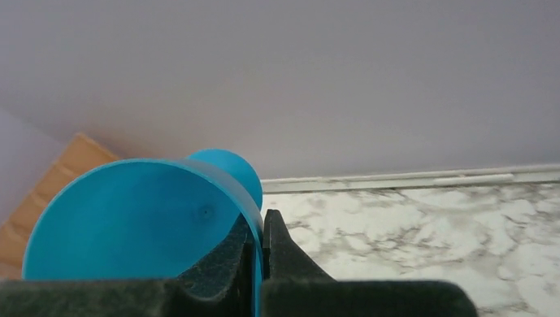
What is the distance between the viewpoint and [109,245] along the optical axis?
0.16 metres

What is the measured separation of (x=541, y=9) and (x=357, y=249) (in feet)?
1.42

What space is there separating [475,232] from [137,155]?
744 mm

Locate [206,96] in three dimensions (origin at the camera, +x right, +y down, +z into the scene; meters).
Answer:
(-0.124, -0.104, 0.593)

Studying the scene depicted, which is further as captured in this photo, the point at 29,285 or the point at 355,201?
the point at 355,201

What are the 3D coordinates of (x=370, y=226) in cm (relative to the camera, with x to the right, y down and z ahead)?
(16.5, 12.4, 64.2)

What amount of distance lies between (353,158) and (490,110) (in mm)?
245

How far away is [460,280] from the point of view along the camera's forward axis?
0.52m

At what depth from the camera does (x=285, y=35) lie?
1.466 ft

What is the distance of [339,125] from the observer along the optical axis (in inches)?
23.32

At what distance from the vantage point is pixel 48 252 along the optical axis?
132 mm

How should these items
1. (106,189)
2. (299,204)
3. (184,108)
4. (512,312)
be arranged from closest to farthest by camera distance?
(106,189) → (512,312) → (184,108) → (299,204)

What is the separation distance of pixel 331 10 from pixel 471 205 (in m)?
0.40

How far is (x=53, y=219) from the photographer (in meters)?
0.13

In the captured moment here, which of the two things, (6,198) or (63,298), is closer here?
(63,298)

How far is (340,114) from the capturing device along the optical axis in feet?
1.86

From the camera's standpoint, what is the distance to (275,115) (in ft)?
1.98

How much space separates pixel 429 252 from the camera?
0.57 m

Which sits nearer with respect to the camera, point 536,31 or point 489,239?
point 536,31

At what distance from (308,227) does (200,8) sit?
0.45 meters

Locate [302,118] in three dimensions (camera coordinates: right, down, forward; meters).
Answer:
(0.038, -0.067, 0.594)

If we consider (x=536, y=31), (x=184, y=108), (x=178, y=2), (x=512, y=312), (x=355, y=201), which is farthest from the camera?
(x=355, y=201)

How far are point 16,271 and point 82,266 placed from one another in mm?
818
